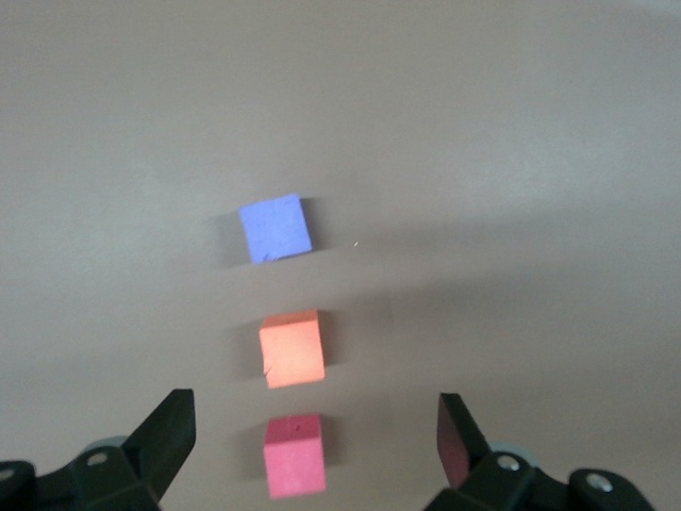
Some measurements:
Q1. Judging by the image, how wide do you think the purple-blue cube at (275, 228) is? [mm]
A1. 60

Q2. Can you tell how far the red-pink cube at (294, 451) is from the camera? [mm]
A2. 434

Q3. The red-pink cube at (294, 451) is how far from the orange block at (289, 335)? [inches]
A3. 5.0

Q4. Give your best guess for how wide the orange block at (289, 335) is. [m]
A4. 0.060

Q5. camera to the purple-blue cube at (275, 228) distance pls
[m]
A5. 0.414

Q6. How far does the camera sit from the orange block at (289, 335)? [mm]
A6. 422

